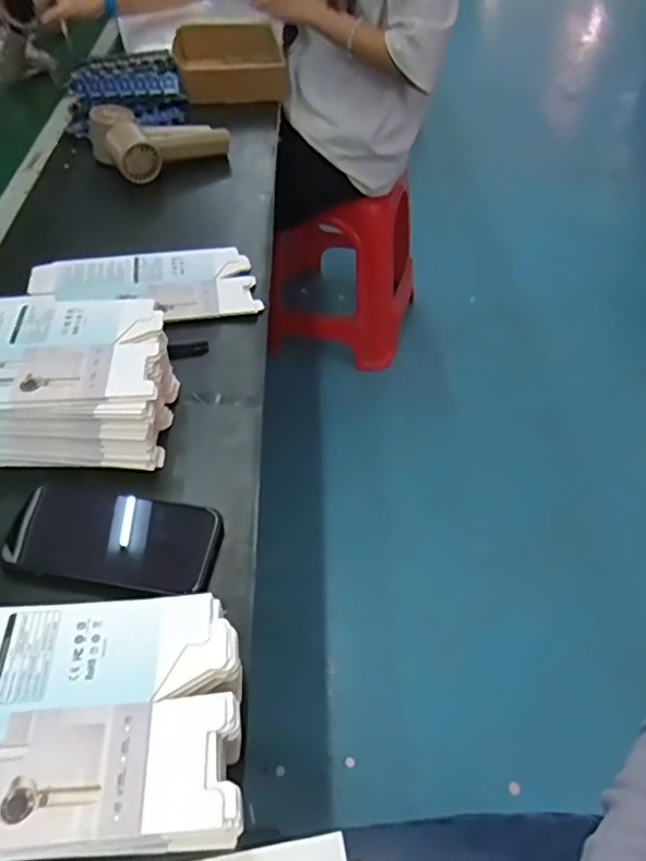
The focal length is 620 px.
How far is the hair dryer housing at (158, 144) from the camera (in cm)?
82.6
